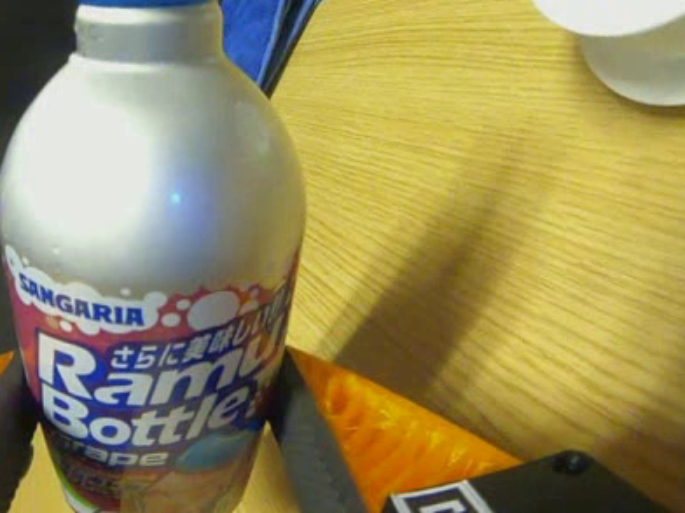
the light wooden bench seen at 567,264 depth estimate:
8 in
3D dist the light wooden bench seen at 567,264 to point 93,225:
7 in
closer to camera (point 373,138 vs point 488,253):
Point 488,253
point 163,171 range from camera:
3 in
